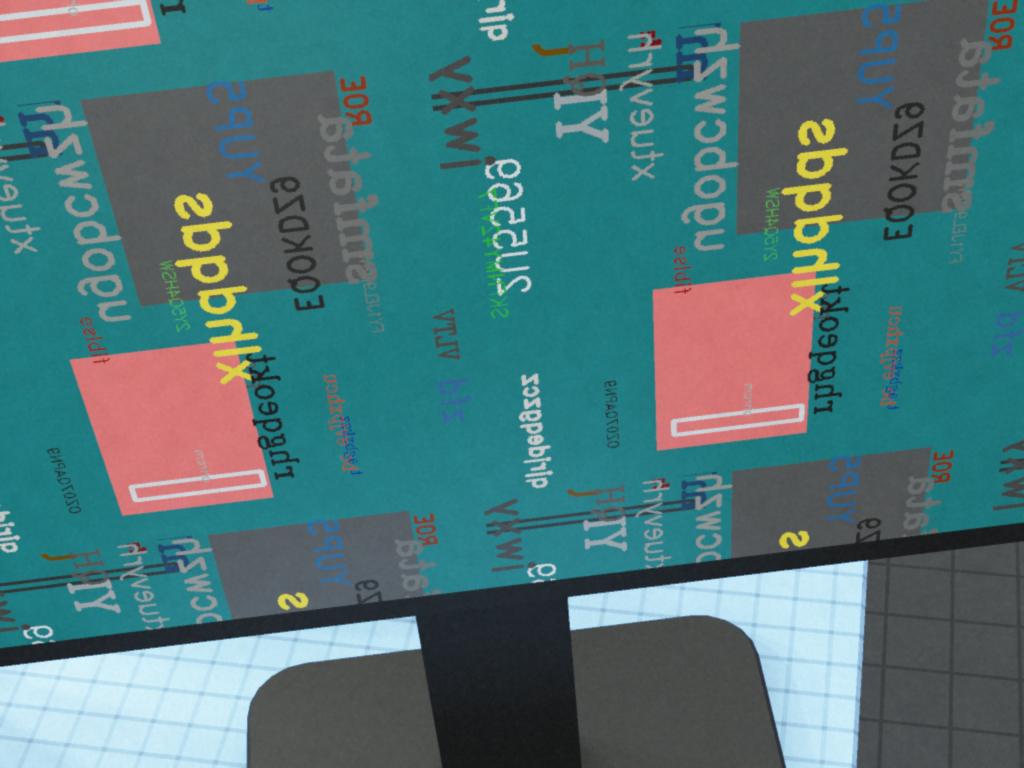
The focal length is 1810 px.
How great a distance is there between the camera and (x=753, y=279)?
0.537 metres

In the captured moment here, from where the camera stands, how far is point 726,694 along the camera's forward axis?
757mm

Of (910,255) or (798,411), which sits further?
(798,411)

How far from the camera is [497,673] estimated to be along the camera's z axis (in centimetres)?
67.5

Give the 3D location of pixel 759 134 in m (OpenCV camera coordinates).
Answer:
(0.068, -0.069, 0.500)

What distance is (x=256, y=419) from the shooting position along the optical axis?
557 mm

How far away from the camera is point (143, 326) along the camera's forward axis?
527mm

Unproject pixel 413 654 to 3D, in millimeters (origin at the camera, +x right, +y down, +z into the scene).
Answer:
(-43, 117, 784)

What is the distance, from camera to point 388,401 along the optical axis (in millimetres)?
557

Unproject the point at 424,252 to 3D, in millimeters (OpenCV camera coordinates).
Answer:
(-25, -38, 517)

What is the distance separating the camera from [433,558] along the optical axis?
2.004ft

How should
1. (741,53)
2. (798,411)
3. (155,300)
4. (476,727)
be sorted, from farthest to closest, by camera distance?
(476,727) > (798,411) > (155,300) > (741,53)

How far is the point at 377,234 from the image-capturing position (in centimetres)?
51.1

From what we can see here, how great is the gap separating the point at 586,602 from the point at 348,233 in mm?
341

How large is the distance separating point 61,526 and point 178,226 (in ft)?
0.430

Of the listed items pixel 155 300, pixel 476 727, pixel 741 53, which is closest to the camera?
pixel 741 53

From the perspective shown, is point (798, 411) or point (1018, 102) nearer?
point (1018, 102)

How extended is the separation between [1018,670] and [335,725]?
956 millimetres

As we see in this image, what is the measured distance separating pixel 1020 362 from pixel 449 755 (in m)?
0.276

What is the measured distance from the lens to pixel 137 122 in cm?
47.7

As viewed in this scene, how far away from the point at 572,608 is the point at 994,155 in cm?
35.6

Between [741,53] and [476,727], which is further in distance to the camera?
[476,727]

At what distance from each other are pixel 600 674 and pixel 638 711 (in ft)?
0.082
